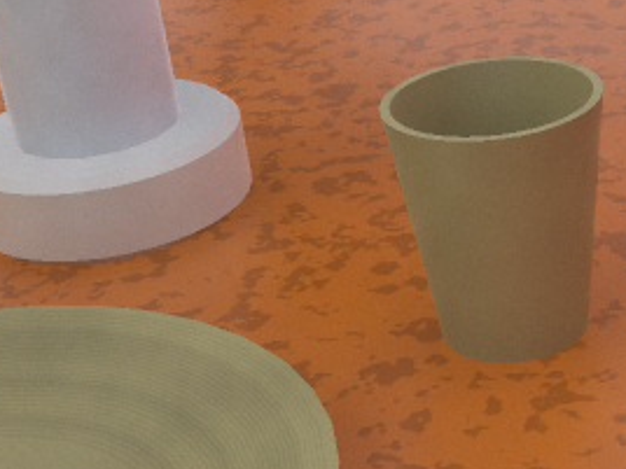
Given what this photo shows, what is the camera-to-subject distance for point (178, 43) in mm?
857

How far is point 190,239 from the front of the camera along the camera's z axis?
25.33 inches

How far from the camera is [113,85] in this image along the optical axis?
629 millimetres

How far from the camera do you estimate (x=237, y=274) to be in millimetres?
611

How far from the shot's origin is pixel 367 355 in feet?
1.780
